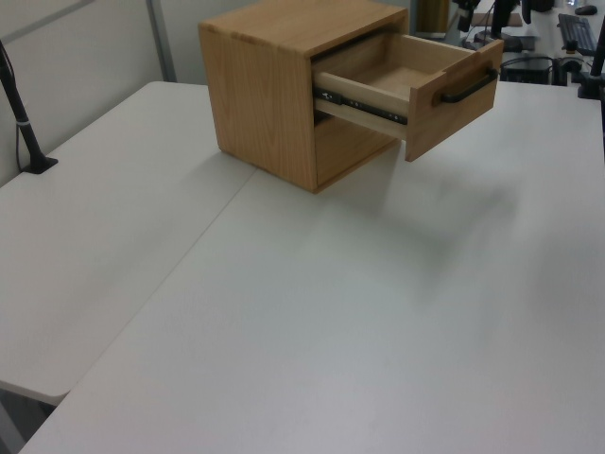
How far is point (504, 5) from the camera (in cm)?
99.5
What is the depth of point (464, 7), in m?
0.927
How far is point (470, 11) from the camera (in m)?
0.944
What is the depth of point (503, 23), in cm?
100.6
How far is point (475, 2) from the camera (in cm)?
93.3
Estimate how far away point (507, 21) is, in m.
0.998
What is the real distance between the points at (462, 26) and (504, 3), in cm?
10.4
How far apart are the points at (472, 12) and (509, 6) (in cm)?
9.1
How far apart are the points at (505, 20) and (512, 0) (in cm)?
3.6
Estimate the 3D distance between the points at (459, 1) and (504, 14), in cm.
12.2
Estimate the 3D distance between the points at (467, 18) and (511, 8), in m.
0.094
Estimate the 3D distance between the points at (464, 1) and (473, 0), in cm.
2.1
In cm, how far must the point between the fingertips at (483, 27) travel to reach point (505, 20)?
4.5
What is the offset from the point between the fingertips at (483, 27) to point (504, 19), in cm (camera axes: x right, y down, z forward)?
3.9, -1.8, 1.0
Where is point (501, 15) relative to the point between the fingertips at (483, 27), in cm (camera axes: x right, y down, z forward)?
3.6, -2.6, 1.4
